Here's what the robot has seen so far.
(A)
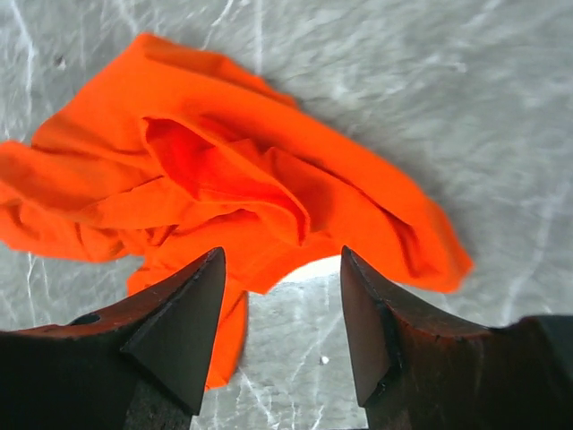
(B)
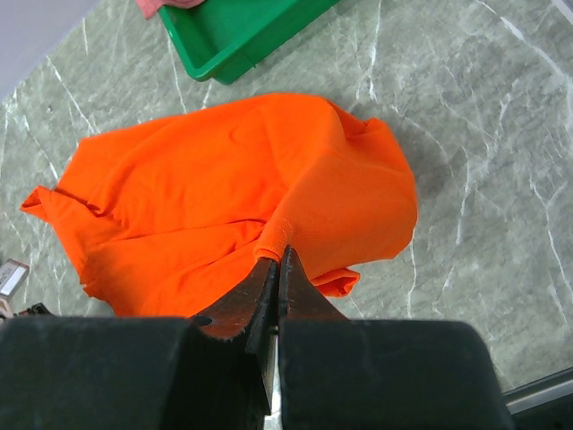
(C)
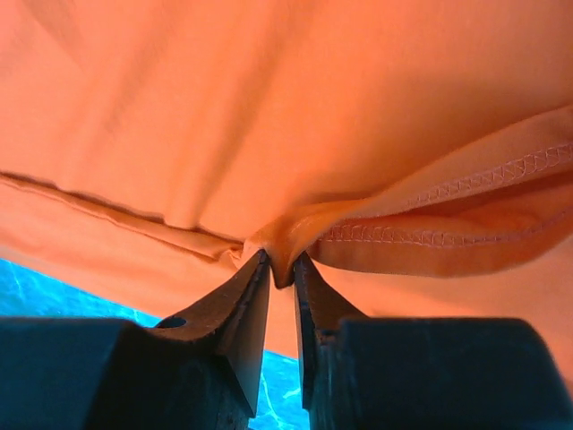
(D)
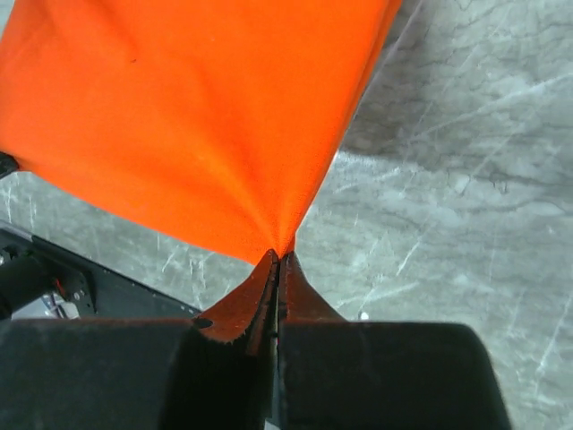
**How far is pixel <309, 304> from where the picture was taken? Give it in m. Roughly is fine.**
0.09

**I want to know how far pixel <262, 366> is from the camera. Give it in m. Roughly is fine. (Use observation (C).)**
0.29

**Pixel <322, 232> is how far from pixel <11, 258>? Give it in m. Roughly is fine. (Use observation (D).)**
0.49

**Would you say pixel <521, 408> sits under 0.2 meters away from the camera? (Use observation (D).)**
no

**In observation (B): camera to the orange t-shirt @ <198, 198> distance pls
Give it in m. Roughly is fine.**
0.44

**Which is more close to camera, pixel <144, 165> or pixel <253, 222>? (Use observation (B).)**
pixel <253, 222>

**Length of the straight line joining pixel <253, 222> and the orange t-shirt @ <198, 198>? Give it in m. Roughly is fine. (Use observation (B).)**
0.09

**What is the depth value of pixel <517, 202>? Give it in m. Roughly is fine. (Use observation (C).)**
0.14

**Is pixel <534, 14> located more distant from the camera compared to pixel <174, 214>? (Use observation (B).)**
no

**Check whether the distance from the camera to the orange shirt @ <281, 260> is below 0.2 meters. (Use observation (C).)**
yes

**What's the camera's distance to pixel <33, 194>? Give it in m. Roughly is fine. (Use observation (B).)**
0.53

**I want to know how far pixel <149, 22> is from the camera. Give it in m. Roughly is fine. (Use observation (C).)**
0.14

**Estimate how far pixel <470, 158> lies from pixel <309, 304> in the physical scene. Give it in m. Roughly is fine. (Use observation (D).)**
0.15

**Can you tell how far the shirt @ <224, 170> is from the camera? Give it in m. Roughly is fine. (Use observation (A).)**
0.24

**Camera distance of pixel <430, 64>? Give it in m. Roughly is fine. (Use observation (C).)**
0.12

